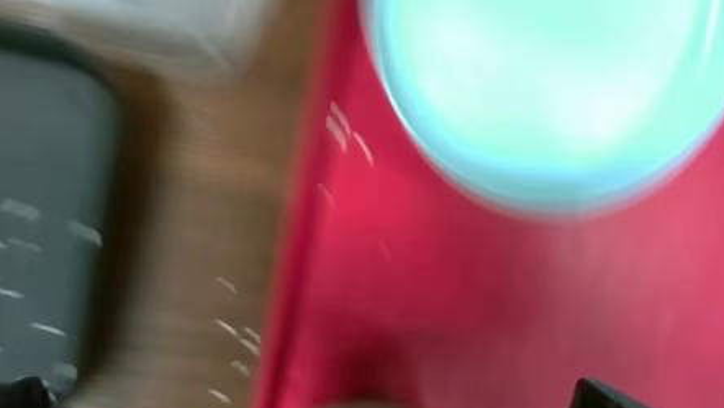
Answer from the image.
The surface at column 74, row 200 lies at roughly 21.9 centimetres from the camera.
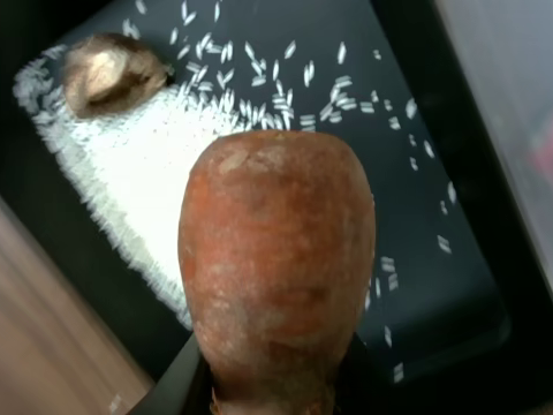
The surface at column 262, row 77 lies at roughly 16.9 centimetres from the camera.
